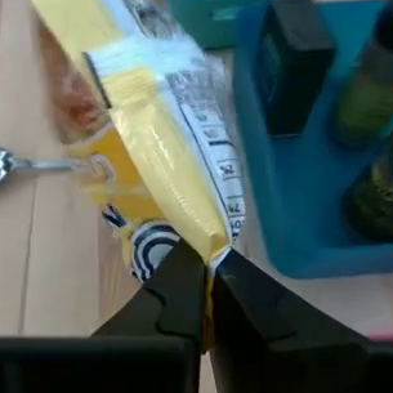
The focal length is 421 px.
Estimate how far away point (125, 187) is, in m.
0.109
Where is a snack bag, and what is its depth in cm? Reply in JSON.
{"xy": [139, 142], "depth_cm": 9.9}
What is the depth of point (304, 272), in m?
0.241
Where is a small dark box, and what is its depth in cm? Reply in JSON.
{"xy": [295, 57], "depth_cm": 24.9}
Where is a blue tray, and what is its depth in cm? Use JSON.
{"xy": [318, 224], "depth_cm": 27.8}
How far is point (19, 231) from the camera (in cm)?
27.4
